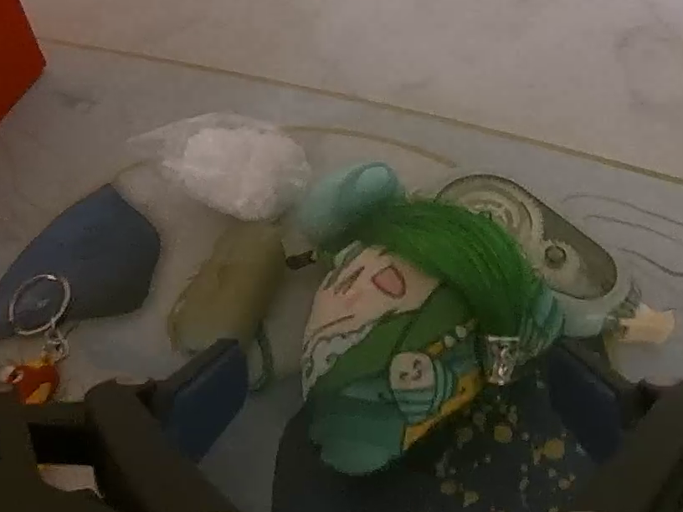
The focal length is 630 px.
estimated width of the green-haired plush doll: 70 mm
